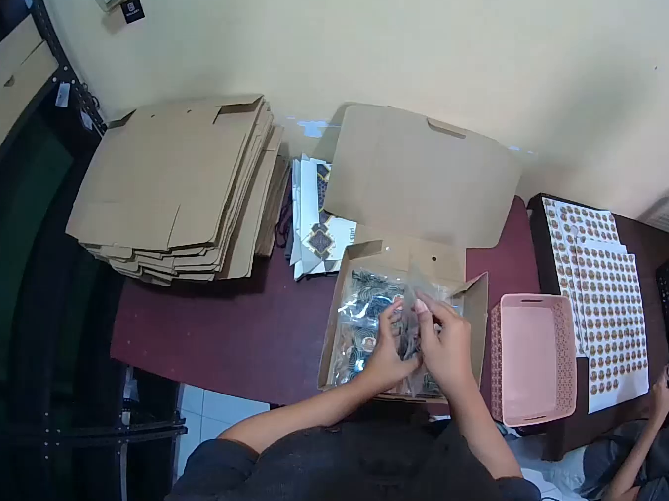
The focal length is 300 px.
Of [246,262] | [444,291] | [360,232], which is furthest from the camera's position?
[360,232]

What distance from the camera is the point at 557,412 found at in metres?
0.53

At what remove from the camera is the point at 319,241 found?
0.73m

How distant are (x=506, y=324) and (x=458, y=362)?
35.3 centimetres

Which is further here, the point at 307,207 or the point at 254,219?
the point at 307,207

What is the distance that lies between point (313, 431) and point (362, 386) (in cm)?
11.3

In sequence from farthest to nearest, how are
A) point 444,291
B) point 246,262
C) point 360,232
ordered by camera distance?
point 360,232 → point 444,291 → point 246,262

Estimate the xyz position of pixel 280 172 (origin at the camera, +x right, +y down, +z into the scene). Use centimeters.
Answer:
(-15.1, -21.2, 80.8)

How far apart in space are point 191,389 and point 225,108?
4.146 ft

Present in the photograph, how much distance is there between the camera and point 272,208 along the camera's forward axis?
78.0 cm

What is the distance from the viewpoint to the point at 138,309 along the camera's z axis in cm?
71.5

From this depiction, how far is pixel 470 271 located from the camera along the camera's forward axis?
2.415 feet

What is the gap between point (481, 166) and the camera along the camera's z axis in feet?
2.31

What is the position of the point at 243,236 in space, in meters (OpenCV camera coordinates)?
(-0.185, -0.027, 0.596)

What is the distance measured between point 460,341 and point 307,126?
0.62m

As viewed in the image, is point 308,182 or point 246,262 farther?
point 308,182

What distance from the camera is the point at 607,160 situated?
53.3cm

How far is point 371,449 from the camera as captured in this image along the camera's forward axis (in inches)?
10.93

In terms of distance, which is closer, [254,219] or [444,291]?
[254,219]

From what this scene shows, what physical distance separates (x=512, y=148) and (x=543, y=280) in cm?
38.6

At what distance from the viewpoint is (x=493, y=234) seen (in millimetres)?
730

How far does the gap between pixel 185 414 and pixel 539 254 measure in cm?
167.5

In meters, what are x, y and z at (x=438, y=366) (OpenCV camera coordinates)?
(0.124, 0.145, 0.339)
